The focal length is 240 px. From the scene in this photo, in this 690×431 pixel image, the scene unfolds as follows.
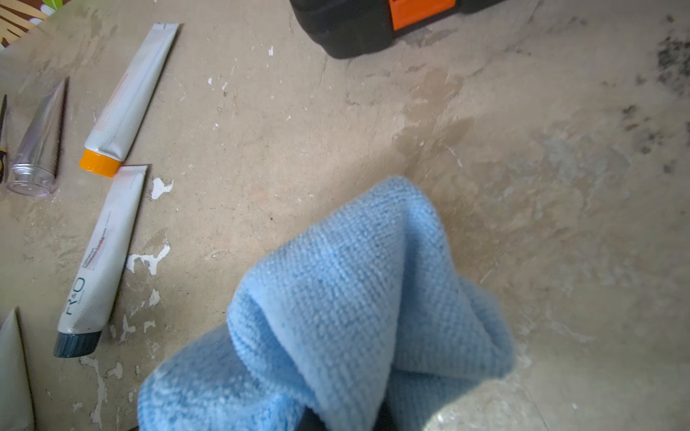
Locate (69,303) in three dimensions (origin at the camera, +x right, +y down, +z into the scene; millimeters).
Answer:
(-246, 74, 216)

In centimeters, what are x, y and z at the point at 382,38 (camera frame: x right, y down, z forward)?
(2.6, -10.8, 15.9)

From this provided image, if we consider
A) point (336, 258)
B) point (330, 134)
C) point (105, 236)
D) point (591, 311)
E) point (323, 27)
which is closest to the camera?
point (336, 258)

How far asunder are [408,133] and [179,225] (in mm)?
214

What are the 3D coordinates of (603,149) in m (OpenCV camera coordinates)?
(0.135, -0.032, 0.125)

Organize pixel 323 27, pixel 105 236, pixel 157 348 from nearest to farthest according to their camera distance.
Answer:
pixel 323 27 → pixel 157 348 → pixel 105 236

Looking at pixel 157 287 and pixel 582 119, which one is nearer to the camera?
pixel 582 119

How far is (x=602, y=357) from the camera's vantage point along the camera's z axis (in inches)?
4.49

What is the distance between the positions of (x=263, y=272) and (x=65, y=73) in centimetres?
50.9

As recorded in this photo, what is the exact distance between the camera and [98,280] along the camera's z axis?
0.22m

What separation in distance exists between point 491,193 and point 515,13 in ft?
0.35

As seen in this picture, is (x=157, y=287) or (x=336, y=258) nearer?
(x=336, y=258)

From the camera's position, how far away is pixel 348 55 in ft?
0.56

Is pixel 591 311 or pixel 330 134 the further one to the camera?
pixel 330 134

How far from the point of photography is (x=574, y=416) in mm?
114

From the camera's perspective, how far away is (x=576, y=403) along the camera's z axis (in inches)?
4.52

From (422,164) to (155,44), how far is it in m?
0.31

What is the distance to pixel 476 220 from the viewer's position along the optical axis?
0.14m

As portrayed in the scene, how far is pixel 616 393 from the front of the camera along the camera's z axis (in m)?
0.11

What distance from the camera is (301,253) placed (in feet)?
0.26

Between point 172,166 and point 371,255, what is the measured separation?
0.25 m

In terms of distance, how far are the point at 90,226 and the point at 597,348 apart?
0.44 m

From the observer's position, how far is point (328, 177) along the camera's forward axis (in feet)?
0.58
